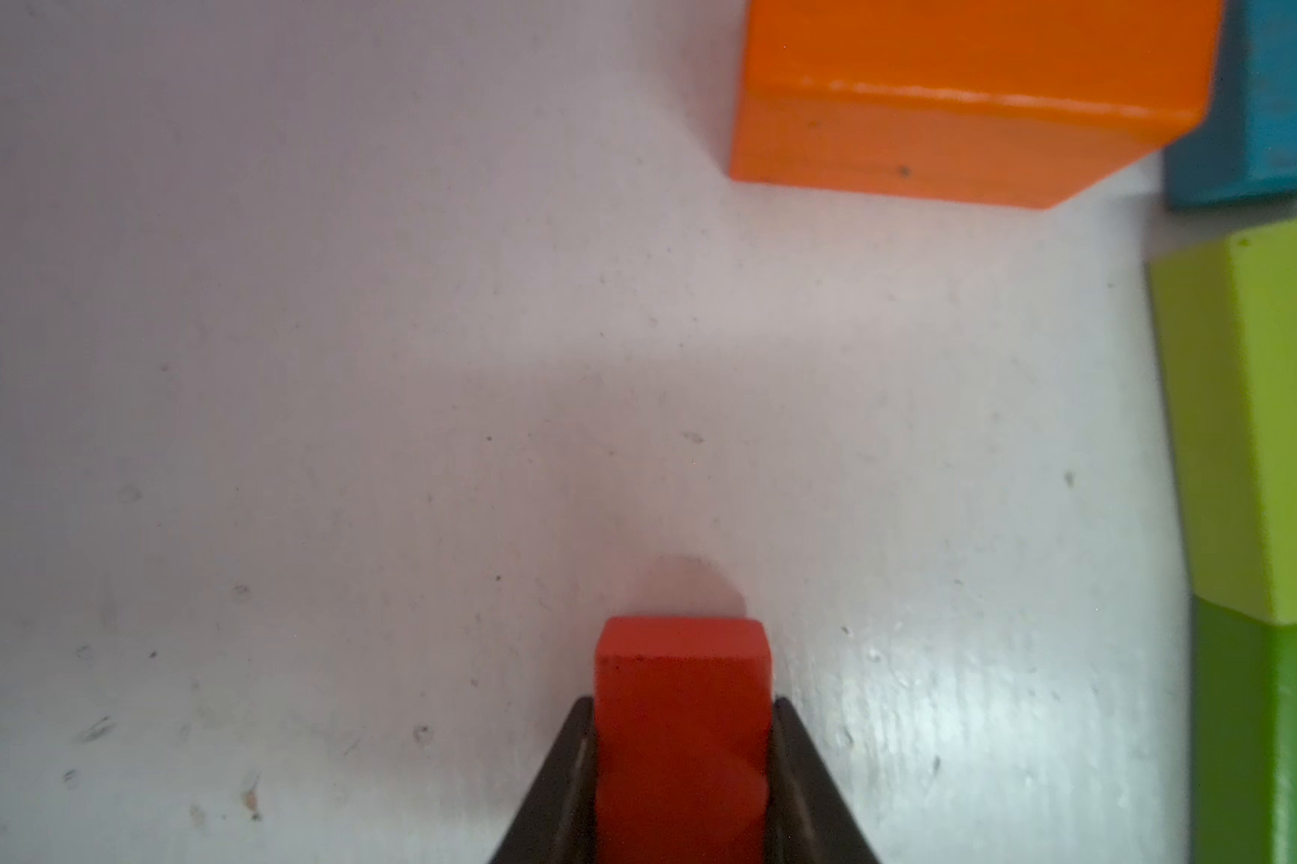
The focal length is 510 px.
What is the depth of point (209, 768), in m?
0.105
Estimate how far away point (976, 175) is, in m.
0.080
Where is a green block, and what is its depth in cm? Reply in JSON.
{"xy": [1235, 289], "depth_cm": 7.9}
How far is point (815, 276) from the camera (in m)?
0.094
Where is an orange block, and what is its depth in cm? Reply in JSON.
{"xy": [990, 101], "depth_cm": 6.4}
